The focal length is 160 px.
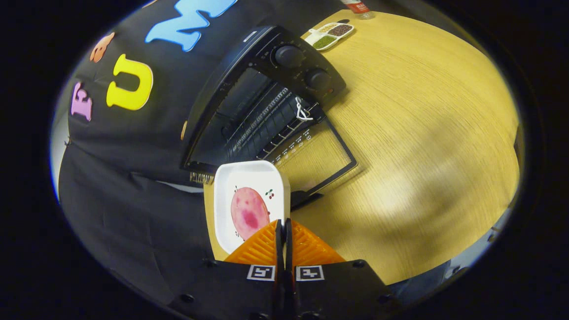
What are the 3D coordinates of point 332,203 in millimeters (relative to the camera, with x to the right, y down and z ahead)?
(75, 80, 237)

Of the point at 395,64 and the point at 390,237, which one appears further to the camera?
the point at 395,64

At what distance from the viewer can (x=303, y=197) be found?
0.251 m

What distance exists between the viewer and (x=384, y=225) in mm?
168

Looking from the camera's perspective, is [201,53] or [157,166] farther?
[157,166]

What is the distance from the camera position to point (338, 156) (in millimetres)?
244

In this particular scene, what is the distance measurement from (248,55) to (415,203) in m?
0.308

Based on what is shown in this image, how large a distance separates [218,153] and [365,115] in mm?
323

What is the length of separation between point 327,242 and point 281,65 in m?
0.315

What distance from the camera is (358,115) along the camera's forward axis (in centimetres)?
23.5

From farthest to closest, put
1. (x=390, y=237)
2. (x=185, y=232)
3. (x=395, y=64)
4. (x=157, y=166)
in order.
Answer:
(x=157, y=166) > (x=185, y=232) > (x=395, y=64) > (x=390, y=237)

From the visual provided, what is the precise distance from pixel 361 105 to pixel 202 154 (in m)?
0.333

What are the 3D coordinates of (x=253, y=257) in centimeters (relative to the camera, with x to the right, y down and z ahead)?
(-2.0, 7.2, 8.1)

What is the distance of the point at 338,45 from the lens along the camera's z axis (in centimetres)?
29.3

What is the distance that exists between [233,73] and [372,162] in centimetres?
24.1

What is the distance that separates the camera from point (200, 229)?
0.661 metres

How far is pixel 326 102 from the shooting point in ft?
0.841

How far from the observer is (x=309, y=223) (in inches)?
10.07

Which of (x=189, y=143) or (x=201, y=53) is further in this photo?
(x=201, y=53)

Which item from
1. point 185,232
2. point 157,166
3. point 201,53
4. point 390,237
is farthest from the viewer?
point 157,166

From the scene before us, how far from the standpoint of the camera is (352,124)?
242 mm

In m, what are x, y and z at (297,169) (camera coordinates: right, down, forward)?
(0.024, 0.022, 0.302)

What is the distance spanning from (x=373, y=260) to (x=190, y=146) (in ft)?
1.205
